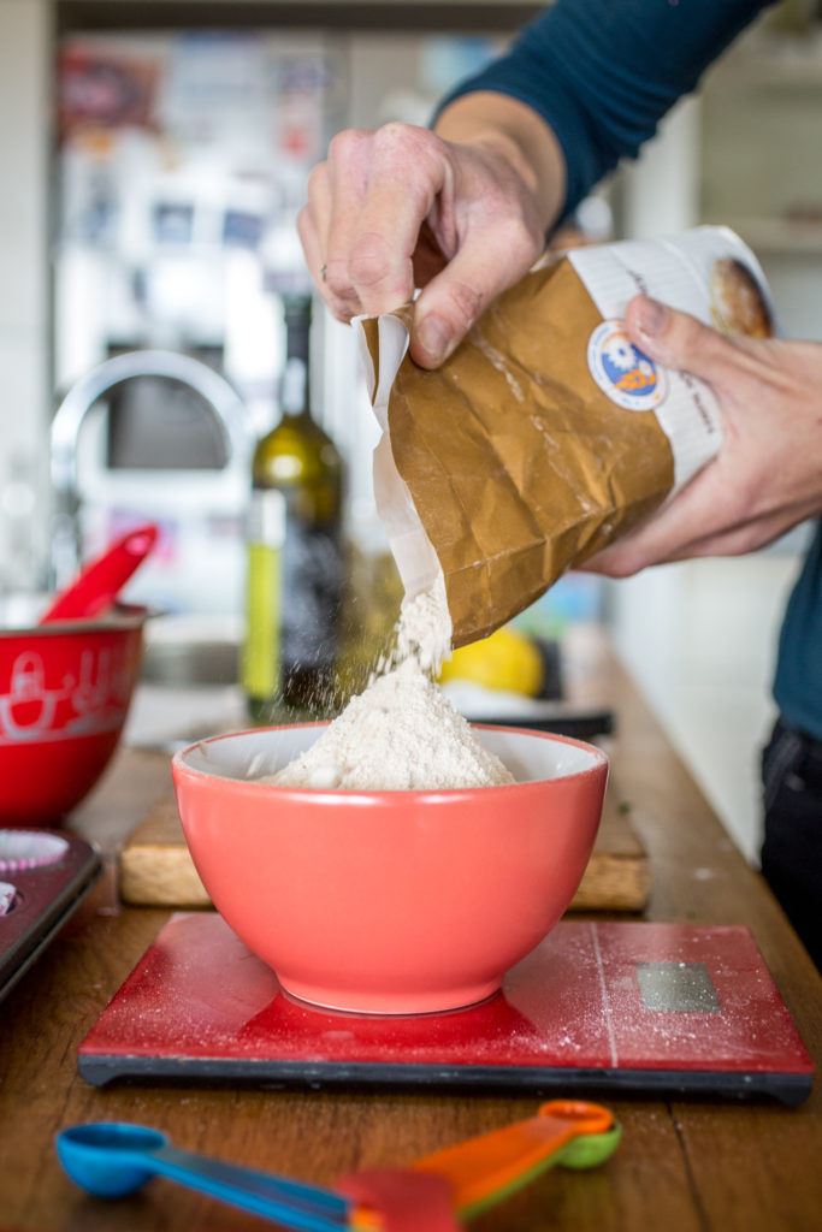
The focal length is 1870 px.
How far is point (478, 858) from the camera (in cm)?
62.7
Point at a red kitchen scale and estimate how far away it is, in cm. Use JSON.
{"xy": [483, 1044], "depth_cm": 62.1}
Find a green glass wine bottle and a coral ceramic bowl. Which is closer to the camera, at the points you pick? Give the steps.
Green glass wine bottle: at (295, 550), depth ≈ 123.1 cm
Coral ceramic bowl: at (391, 865), depth ≈ 62.4 cm
Comparison: 62.4 < 123.1
Answer: coral ceramic bowl
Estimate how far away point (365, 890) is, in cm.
62.7
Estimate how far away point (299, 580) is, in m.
1.226
